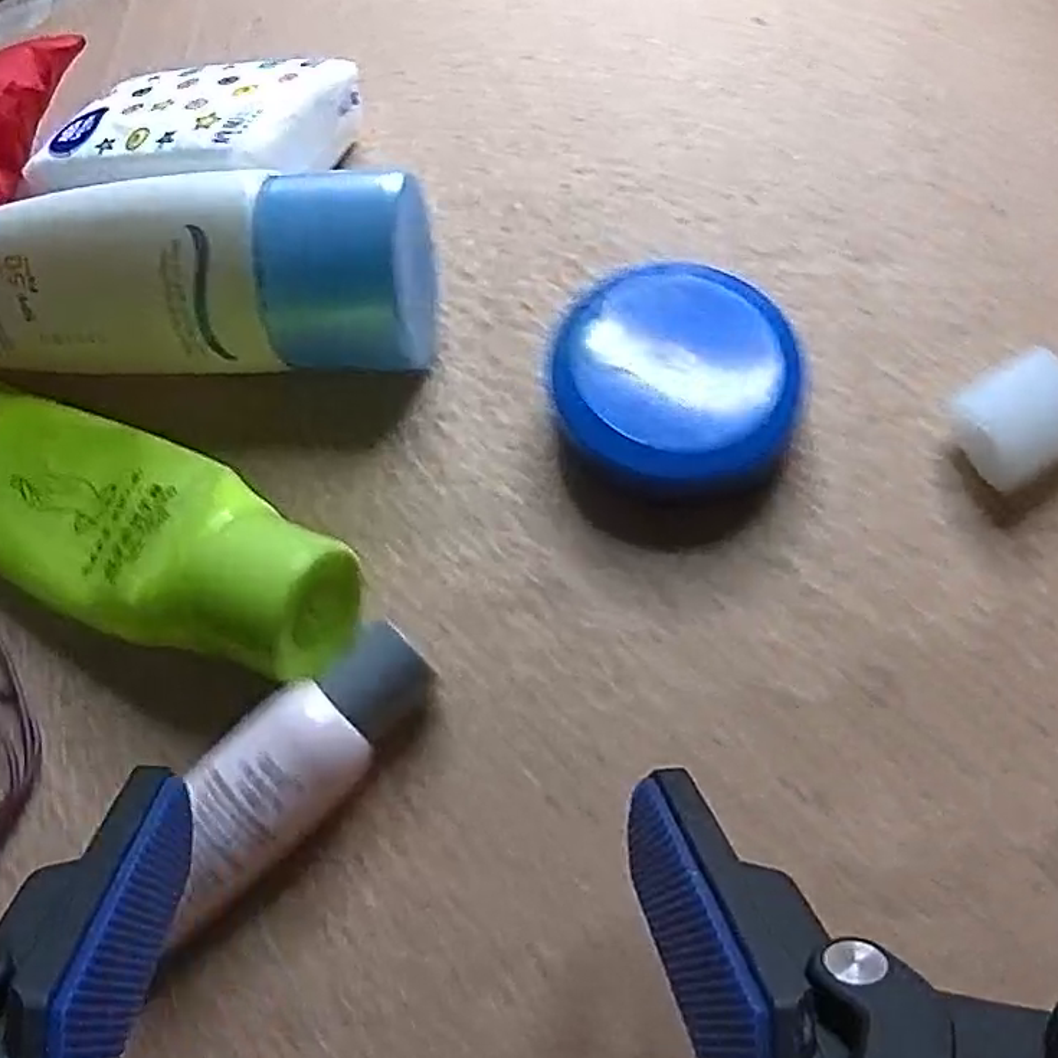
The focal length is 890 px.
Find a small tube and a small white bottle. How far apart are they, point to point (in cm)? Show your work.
Small tube: at (1021, 418), depth ≈ 13.2 cm
Small white bottle: at (294, 762), depth ≈ 14.1 cm
Difference across the image ≈ 14.2 cm
Depth difference = 14.1 − 13.2 = 0.9 cm
Total distance = √(difference across the image² + depth difference²) = √(14.2² + 0.9²) = 14.2 cm
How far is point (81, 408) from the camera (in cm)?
20.0
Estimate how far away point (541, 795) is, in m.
0.142
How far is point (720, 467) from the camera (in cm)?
14.5
